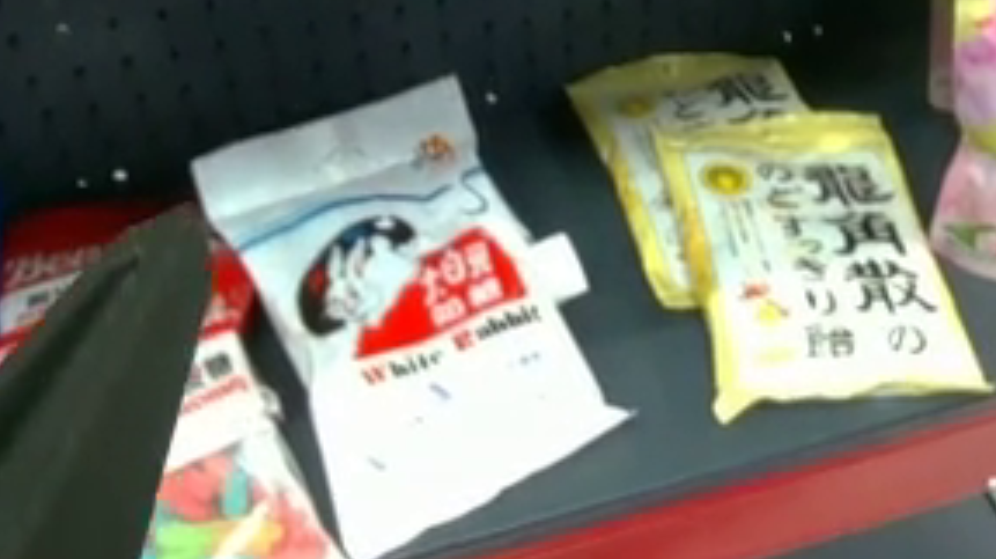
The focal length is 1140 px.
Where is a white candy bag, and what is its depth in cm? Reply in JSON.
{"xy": [352, 203], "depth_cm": 55.5}
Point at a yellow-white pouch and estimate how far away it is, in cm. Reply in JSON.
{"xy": [831, 314], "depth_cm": 54.4}
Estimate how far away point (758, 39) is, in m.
0.713
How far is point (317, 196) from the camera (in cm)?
55.9
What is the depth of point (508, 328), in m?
0.523
